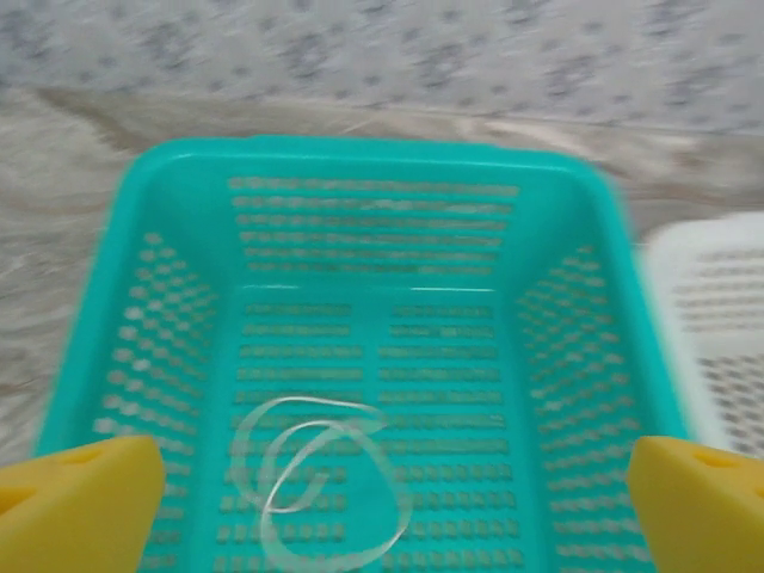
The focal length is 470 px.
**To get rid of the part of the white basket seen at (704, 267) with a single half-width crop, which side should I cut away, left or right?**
right

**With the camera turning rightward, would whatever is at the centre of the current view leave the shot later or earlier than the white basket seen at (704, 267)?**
earlier

